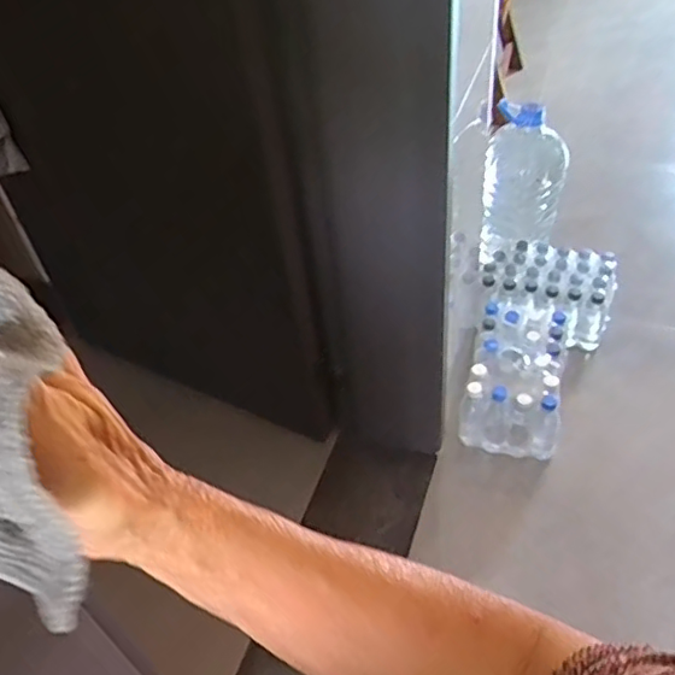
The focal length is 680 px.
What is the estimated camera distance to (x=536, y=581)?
1.43 meters

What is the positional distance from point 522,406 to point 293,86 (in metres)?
0.80

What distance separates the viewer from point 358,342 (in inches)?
55.17

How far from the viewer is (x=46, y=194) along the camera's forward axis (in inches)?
61.05

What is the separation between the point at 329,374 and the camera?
144.3 centimetres

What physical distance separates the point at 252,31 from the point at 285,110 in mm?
127

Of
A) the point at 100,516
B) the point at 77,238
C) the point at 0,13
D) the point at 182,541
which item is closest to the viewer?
the point at 100,516

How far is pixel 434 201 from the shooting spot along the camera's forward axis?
3.675ft

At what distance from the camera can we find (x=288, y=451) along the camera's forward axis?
1.69 metres

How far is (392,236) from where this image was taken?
121.7 centimetres

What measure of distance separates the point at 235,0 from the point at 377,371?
762 mm

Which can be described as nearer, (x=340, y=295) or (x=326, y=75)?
(x=326, y=75)

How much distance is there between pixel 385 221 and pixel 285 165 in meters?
0.20

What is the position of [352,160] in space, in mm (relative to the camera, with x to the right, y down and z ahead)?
(25, -289, 1115)

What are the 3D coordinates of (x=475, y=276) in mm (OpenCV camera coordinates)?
(349, -154, 1726)

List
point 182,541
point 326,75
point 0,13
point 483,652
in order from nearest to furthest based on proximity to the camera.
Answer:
point 182,541 → point 483,652 → point 326,75 → point 0,13

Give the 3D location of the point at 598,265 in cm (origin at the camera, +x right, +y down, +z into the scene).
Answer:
(64.0, -17.6, 167.3)

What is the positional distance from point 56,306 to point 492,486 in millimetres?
1171

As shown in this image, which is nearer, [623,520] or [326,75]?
[326,75]

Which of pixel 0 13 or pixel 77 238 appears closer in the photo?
pixel 0 13

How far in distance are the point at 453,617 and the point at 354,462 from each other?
3.688ft

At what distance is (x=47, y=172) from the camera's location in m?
1.51

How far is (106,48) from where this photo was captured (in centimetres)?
121.6
